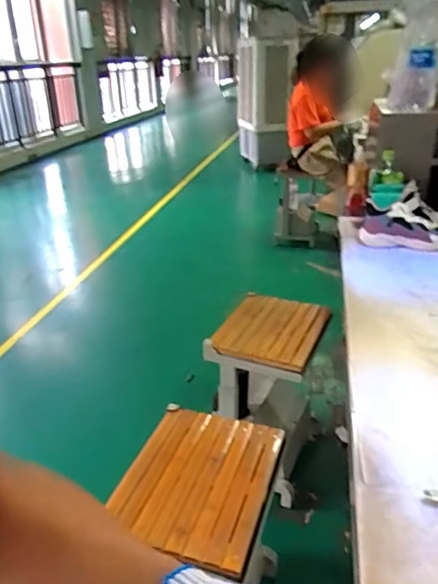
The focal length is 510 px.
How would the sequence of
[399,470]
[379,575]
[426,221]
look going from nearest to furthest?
[379,575] < [399,470] < [426,221]

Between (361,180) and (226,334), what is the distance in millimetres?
766

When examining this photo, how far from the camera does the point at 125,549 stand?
1.164 ft

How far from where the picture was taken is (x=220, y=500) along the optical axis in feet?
3.145

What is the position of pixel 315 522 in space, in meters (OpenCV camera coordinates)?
(0.283, 0.674, 1.465)

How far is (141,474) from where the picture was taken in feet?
3.447

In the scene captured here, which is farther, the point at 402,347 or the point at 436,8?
the point at 436,8

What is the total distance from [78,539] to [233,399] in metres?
1.143

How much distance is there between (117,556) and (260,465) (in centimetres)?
73.8

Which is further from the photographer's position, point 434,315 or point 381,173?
point 381,173

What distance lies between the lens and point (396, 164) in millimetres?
1568

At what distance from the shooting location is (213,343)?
4.751 feet

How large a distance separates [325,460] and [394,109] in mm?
1173

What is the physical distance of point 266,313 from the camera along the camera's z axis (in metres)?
1.612

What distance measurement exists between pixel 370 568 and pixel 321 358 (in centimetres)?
177.7

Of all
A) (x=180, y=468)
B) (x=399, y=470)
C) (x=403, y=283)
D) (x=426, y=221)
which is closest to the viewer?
(x=399, y=470)

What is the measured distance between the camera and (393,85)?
160.3 cm

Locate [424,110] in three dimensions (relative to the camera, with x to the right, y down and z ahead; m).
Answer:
(0.634, -0.559, 1.588)

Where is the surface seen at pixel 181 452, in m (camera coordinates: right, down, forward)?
(-0.079, 0.344, 1.074)

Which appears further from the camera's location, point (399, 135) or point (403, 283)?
point (399, 135)

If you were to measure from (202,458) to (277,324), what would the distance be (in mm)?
579

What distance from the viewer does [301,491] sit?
1.661 meters

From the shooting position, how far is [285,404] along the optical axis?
1.698 metres
